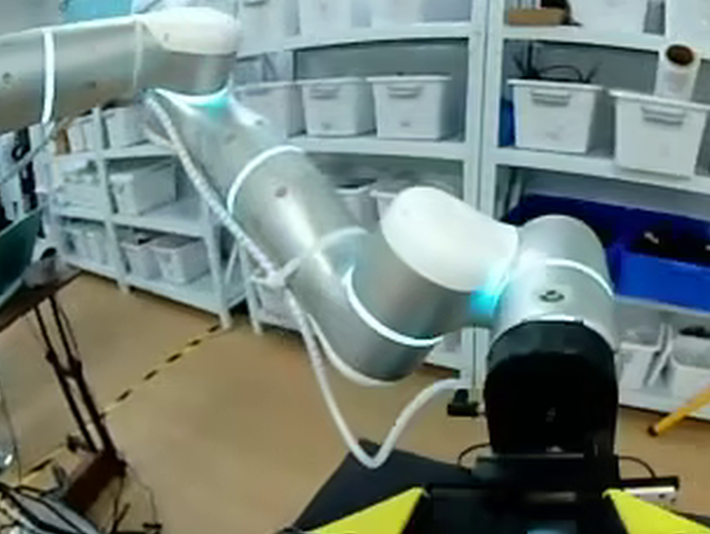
Nearer to camera: the point at x=120, y=469, or the point at x=690, y=8?
(A) the point at x=690, y=8
(B) the point at x=120, y=469

A

what is distance of the point at x=671, y=169 to the camera
(A) 32.4 centimeters
(B) 119.3 centimeters
(C) 62.2 centimeters
(D) 16.9 centimeters

B

how far away is the point at x=212, y=394 from the camera in this shot
(A) 95.1 centimeters
(B) 452.3 centimeters
(C) 986.2 centimeters
(D) 207.4 centimeters

D

Work out how far the point at x=666, y=490 is from the camera's viewpoint.
(A) 12.3 centimeters
(B) 20.2 centimeters
(C) 33.2 centimeters

B

i need the depth for the point at x=371, y=24
(A) 120.6 centimeters
(B) 169.1 centimeters

B

Is the point at x=465, y=312 less than 30 centimeters out from the lens?
(A) No
(B) Yes

A

Estimate the true distance between the point at x=212, y=394 and the point at x=120, y=469.
(A) 255.6 centimeters
(B) 120.3 centimeters
(C) 56.6 centimeters
(D) 543.1 centimeters

C

